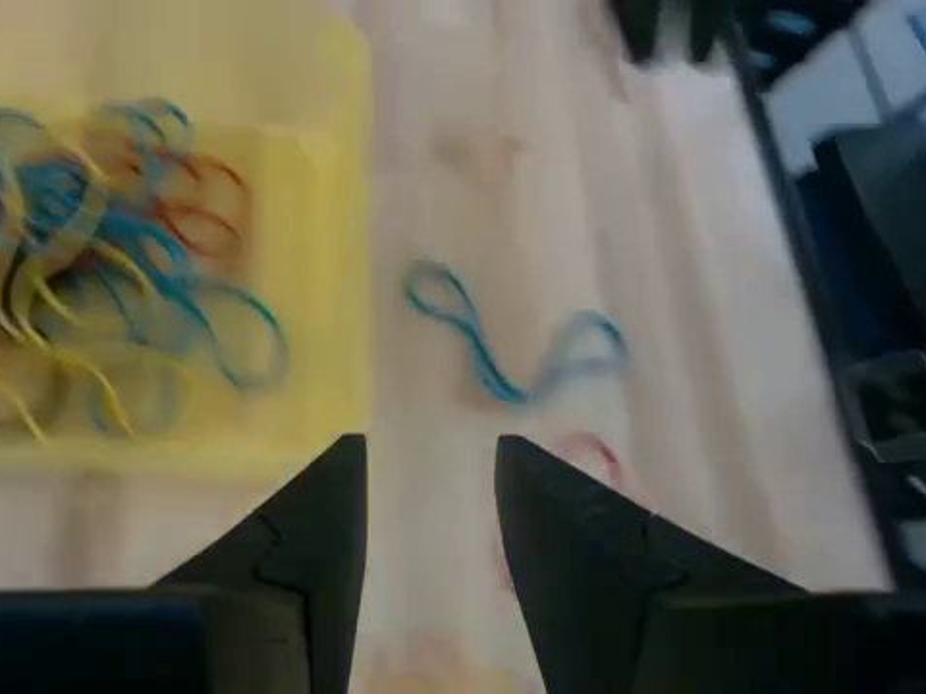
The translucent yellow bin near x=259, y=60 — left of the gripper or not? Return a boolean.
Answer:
True
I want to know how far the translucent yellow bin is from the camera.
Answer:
31.9 cm.
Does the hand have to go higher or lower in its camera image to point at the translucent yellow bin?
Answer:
Up.
